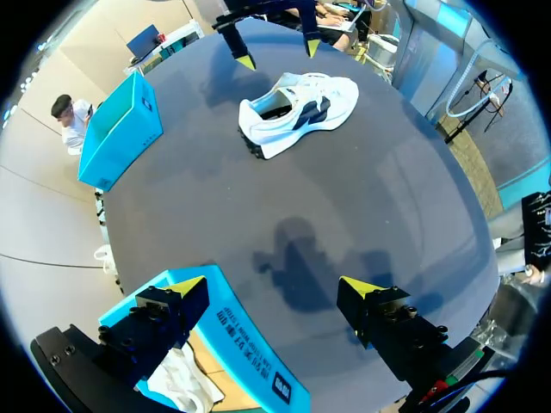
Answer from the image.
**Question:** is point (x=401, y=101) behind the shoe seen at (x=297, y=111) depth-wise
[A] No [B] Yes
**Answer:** B

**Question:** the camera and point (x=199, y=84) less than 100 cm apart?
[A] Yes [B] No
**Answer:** A

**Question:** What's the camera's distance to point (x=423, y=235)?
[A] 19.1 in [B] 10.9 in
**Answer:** B

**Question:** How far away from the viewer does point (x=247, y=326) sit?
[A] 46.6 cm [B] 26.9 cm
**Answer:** B

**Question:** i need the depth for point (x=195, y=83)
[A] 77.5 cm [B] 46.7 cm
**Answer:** B

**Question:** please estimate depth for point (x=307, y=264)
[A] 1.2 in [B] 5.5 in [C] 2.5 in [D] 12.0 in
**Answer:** D

